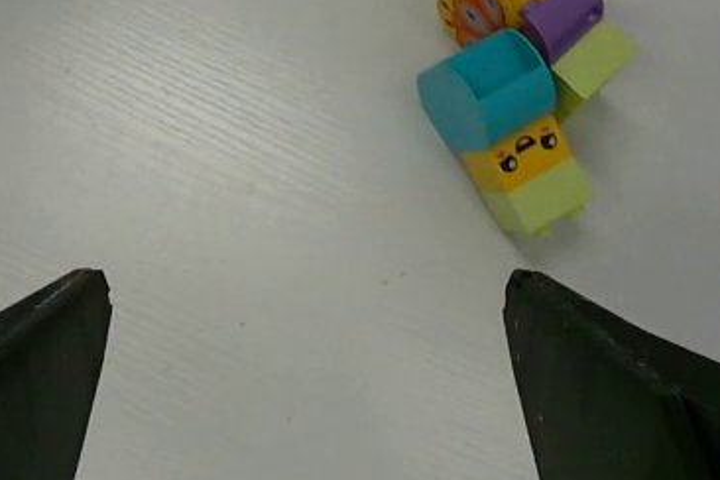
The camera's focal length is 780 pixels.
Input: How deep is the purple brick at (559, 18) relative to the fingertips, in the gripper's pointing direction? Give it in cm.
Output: 15.7 cm
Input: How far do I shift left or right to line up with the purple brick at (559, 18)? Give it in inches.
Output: right by 3.8 in
